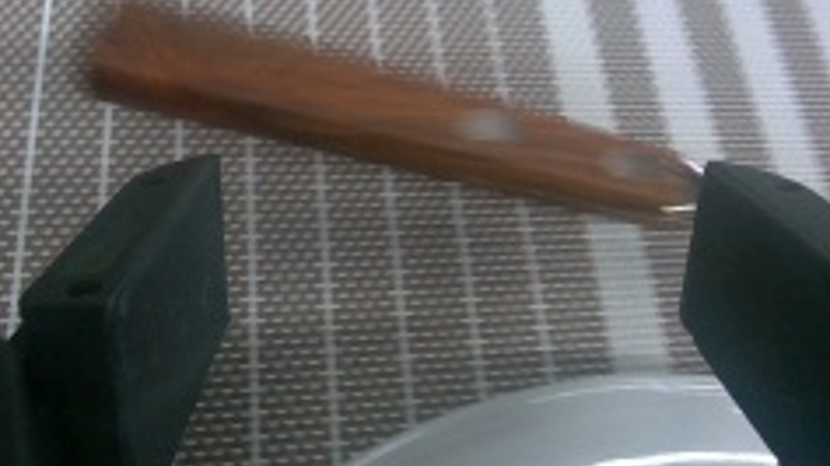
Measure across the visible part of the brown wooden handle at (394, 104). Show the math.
Real span ≈ 1.7 cm
Edges: (380, 162), (402, 73)
Span in pixels = √((402 - 380)² + (162 - 73)²) = 92 px
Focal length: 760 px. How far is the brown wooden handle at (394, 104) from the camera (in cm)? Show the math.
Distance = focal length × real span / span in pixels = 760 × 1.7 / 92 = 14.0 cm
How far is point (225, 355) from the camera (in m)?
0.13
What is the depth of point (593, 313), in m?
0.14
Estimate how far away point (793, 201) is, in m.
0.09
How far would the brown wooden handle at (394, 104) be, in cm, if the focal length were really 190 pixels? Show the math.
Distance = focal length × real span / span in pixels = 190 × 1.7 / 92 = 3.5 cm
